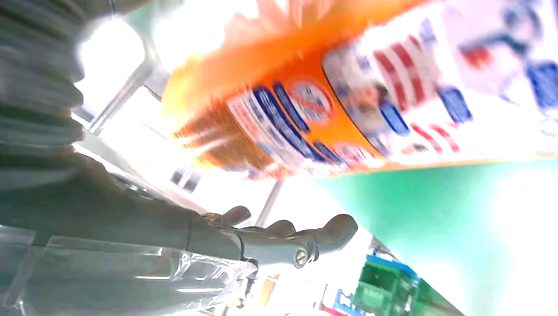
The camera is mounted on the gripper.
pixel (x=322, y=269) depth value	126 cm
